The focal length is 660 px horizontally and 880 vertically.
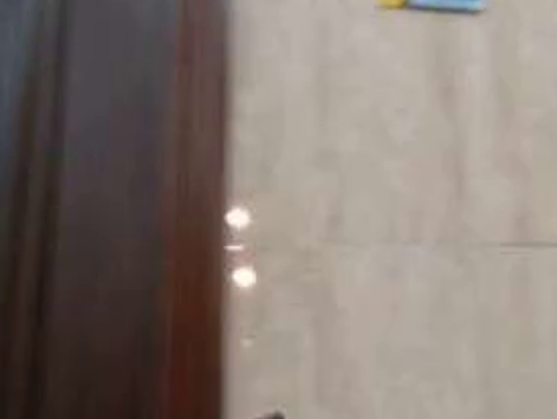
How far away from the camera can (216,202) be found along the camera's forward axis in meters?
0.65

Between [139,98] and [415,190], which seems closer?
[415,190]

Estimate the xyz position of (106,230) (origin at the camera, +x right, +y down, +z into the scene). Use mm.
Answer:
(-178, 17, 760)

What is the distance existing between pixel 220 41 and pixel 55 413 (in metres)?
0.32

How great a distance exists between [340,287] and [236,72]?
201 mm

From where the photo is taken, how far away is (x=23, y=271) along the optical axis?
29.47 inches

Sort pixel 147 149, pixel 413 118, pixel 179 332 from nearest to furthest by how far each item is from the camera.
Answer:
pixel 179 332 → pixel 413 118 → pixel 147 149

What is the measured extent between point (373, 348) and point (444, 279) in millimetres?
91

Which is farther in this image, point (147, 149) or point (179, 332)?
point (147, 149)

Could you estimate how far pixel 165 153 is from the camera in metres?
0.67

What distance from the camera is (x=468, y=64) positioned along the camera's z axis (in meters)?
0.71

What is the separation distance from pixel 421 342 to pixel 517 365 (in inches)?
3.92

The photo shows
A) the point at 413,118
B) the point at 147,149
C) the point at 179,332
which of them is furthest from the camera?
the point at 147,149

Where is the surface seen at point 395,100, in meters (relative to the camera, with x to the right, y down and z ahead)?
(0.127, -0.088, 0.699)

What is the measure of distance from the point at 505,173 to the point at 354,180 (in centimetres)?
16.5

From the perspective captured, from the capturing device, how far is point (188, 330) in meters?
0.62

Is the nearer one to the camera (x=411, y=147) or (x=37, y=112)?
(x=411, y=147)

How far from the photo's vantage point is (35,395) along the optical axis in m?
0.72

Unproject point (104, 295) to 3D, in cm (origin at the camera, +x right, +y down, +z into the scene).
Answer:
(-17.6, 6.8, 74.2)

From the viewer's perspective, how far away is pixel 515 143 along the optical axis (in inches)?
27.21

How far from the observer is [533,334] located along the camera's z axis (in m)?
0.64

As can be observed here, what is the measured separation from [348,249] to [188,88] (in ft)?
0.65

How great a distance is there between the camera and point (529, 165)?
2.248 feet
